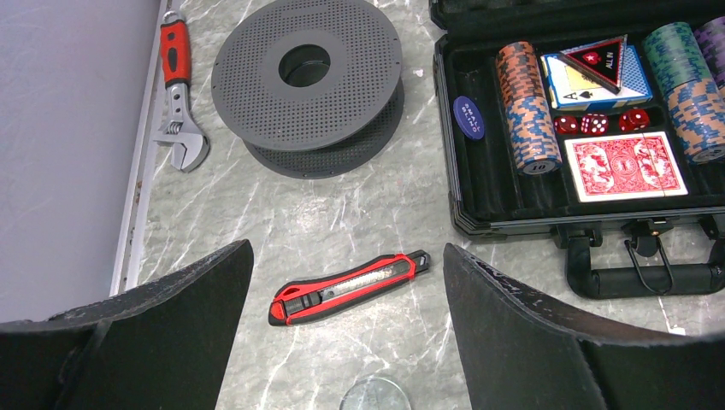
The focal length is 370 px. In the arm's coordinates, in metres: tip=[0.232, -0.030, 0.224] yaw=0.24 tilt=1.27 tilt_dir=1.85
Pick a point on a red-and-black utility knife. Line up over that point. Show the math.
Red-and-black utility knife: at (310, 299)
Where the gripper would land: (380, 310)
Gap right in the image ≈ -0.063 m
Gap up in the image ≈ 0.008 m
Image right, in the arm's axes = (cos(yaw), sin(yaw)) = (cos(0.24), sin(0.24)) = (0.971, 0.238)
Image up, in the arm's axes = (-sin(yaw), cos(yaw)) = (-0.238, 0.971)
Move = gap right × image right + gap up × image up = -0.063 × (0.971, 0.238) + 0.008 × (-0.238, 0.971) = (-0.063, -0.007) m
Target = tip + move = (0.232, -0.030) + (-0.063, -0.007) = (0.169, -0.037) m
Length of the move = √((-0.063)² + (-0.007)²) = 0.063 m
Lined up to begin with (within 0.02 m)? 0.063 ≥ 0.02, so no
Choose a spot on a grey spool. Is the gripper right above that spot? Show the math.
Grey spool: at (305, 74)
Where the gripper would land: (380, 310)
Gap right in the image ≈ -0.079 m
Gap up in the image ≈ 0.250 m
Image right, in the arm's axes = (cos(yaw), sin(yaw)) = (cos(0.24), sin(0.24)) = (0.971, 0.238)
Image up, in the arm's axes = (-sin(yaw), cos(yaw)) = (-0.238, 0.971)
Move = gap right × image right + gap up × image up = -0.079 × (0.971, 0.238) + 0.250 × (-0.238, 0.971) = (-0.136, 0.224) m
Target = tip + move = (0.232, -0.030) + (-0.136, 0.224) = (0.096, 0.194) m
Length of the move = √((-0.136)² + 0.224²) = 0.262 m
Lined up (within 0.02 m)? 0.262 ≥ 0.02, so no
